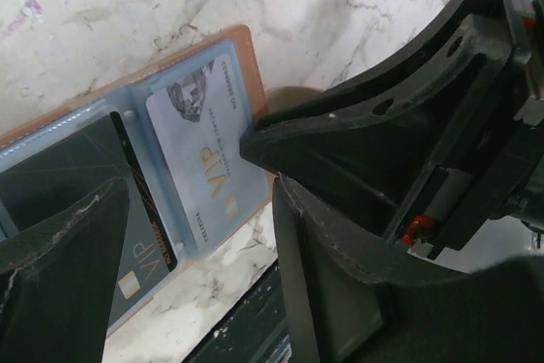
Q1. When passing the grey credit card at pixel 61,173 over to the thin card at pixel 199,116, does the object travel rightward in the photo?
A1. yes

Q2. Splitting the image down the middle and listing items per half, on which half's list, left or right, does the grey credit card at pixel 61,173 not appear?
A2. right

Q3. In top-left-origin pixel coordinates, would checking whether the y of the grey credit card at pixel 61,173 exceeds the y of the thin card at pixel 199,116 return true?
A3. yes

